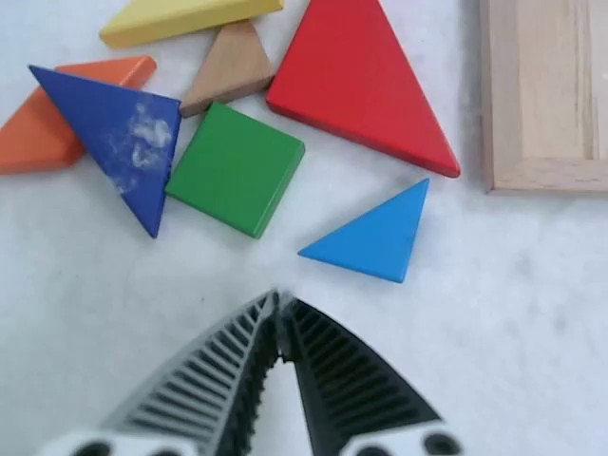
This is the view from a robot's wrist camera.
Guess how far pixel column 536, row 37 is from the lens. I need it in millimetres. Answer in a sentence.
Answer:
From the viewpoint of this photo, pixel column 536, row 37 is 148 millimetres away.
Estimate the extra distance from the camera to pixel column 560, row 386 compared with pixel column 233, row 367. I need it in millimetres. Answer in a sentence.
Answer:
From the camera, pixel column 560, row 386 is more distant than pixel column 233, row 367 by 38 millimetres.
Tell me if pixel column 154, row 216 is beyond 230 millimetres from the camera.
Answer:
no
